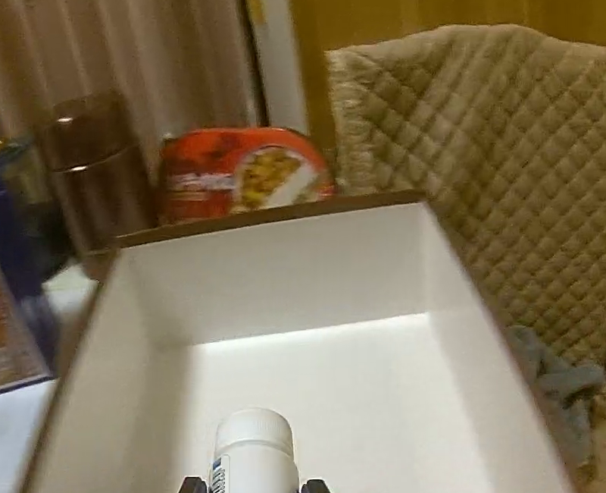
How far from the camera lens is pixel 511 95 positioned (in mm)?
645

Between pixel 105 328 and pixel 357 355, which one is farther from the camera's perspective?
pixel 357 355

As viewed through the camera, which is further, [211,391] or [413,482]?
[211,391]

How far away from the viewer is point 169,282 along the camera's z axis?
0.45m

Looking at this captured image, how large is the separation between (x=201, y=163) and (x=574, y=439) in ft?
1.83

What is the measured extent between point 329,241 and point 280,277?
50mm

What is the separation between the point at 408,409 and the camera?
38.8 centimetres

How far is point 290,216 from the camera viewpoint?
0.43 m

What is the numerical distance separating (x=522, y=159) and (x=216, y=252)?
1.416ft

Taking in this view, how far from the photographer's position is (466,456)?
1.132 ft

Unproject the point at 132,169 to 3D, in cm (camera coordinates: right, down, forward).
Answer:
(-17.9, -8.6, 58.4)

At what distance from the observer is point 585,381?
2.198 feet

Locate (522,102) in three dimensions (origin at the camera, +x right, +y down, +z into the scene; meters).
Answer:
(0.268, -0.185, 0.649)

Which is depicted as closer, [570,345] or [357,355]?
[357,355]

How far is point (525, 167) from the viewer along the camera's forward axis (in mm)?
678

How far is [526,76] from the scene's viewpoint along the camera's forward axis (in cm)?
63.8

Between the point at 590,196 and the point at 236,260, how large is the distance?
508mm
